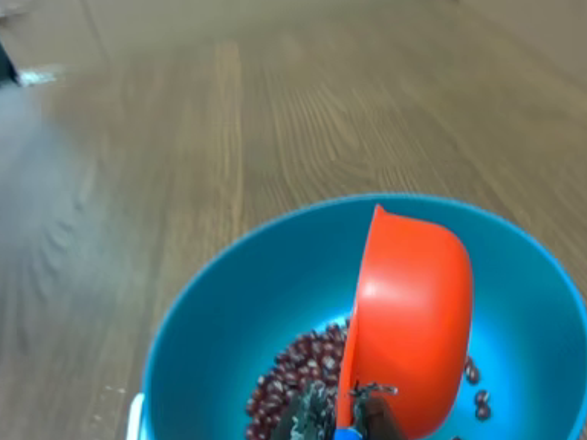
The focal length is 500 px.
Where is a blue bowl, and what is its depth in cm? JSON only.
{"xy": [275, 286], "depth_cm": 25.6}
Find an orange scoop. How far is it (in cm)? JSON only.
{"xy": [411, 309], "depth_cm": 12.2}
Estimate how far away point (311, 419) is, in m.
0.08
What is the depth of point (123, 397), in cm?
30.7
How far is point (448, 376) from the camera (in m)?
0.12
